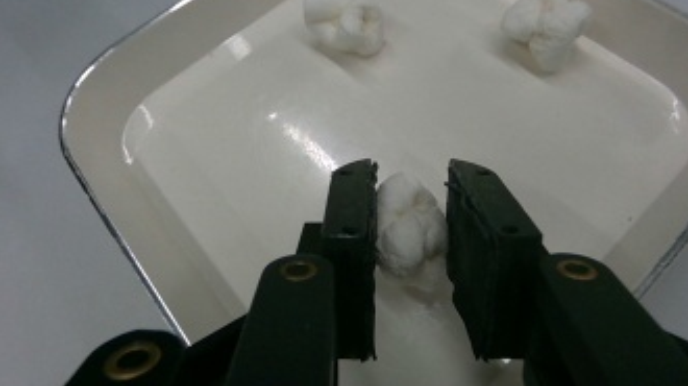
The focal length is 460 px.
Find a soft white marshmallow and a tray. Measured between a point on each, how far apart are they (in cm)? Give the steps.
Soft white marshmallow: at (345, 21), depth ≈ 13.5 cm
Tray: at (217, 113), depth ≈ 14.6 cm
Gap across the image ≈ 4.9 cm
Depth gap = 14.6 − 13.5 = 1.1 cm
Distance = √(gap across the image² + depth gap²) = √(4.9² + 1.1²) = 5.0 cm
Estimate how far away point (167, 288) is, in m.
0.11
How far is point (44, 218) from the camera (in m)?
0.14
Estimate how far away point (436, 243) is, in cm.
8.8
